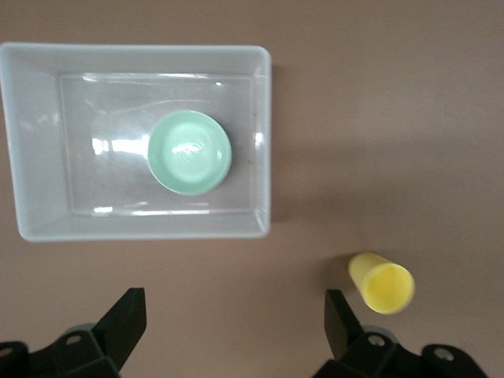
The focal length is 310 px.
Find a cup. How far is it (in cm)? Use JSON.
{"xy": [382, 283], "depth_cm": 50.5}
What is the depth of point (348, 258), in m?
0.528
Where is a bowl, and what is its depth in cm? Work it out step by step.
Position in the image: (190, 153)
Opposite edges: (158, 122), (219, 183)
Apparent size = √((219 − 158)² + (183 − 122)²) = 86 px
Physical size ≈ 13.1 cm
Distance from the camera = focal length × physical size ÷ apparent size = 310 × 13.1 ÷ 86 = 47.2 cm
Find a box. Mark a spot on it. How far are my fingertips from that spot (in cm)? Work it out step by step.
Where the fingertips would meet: pixel (235, 307), depth ≈ 16.4 cm
Box: pixel (31, 141), depth ≈ 40.6 cm
Ahead = object depth − fingertip depth = 40.6 − 16.4 = 24.2 cm
Right of the fingertips ≈ -28.9 cm
Down from the fingertips ≈ -13.1 cm
Straight-line distance = √(ahead² + right² + down²) = √(24.2² + (-28.9)² + (-13.1)²) = 39.9 cm
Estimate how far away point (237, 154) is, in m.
0.489
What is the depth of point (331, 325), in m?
0.135
